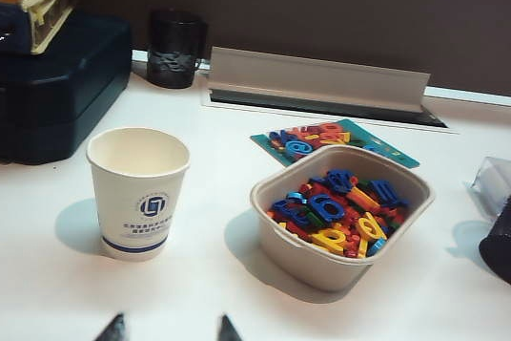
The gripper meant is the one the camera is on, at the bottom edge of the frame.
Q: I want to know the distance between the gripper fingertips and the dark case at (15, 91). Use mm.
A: 351 mm
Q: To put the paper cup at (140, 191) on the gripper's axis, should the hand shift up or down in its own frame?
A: Down
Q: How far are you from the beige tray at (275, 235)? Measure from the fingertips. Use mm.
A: 243 mm
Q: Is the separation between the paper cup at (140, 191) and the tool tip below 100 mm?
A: No
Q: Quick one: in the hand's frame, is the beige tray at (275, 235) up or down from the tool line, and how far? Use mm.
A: 132 mm down
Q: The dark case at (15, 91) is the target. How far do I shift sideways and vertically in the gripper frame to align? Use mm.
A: 170 mm left, 56 mm down
